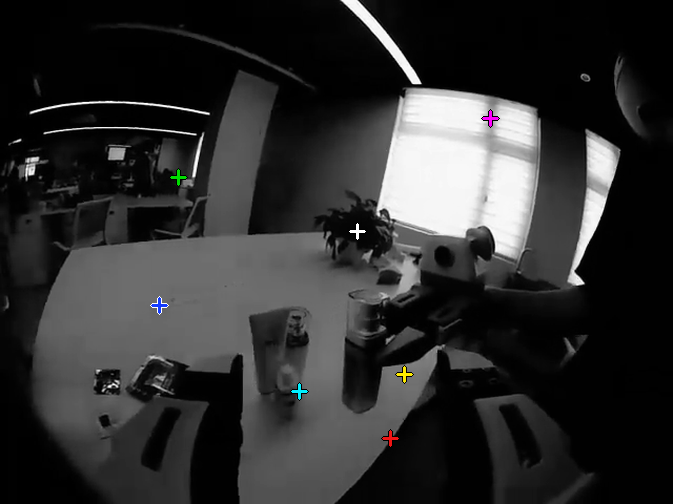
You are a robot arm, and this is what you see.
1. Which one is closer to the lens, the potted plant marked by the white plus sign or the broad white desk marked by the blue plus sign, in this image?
the broad white desk
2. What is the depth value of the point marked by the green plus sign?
287.6 cm
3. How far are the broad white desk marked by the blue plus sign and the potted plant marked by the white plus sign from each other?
86.8 cm
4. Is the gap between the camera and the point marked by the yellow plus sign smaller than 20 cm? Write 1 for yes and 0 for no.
0
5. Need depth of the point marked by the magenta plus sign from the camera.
170.4 cm
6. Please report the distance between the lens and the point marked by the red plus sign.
26.1 cm
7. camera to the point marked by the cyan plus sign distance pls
33.9 cm
